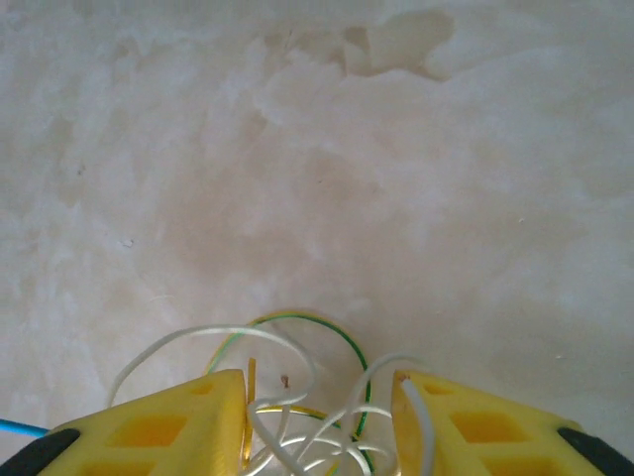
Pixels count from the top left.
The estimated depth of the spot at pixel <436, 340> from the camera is 4.0 inches.
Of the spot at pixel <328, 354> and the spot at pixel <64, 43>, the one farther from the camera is the spot at pixel <64, 43>.
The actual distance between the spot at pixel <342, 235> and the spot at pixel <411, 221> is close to 0.9 inches.
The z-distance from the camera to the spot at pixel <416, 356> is 4.1 inches.
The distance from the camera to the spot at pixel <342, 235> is 4.8 inches.
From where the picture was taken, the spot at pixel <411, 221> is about 4.5 inches away.
